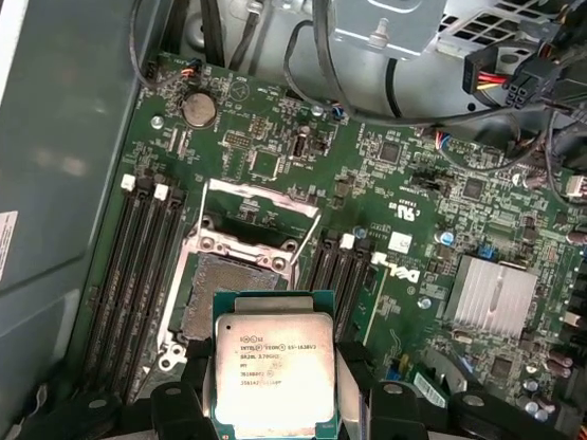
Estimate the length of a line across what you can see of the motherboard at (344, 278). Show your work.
True size: about 30.2 cm
Edges: (104, 217), (560, 333)
Size in the image = sqrt((560 - 104)^2 + (333 - 217)^2) = 471 px
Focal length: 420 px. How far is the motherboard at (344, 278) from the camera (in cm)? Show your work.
Depth = focal length * true size / size in the image = 420 * 30.2 / 471 = 26.9 cm
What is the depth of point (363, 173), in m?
0.265
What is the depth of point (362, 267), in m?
0.259
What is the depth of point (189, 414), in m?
0.095
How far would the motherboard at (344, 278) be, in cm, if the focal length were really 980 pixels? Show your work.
Depth = focal length * true size / size in the image = 980 * 30.2 / 471 = 62.8 cm
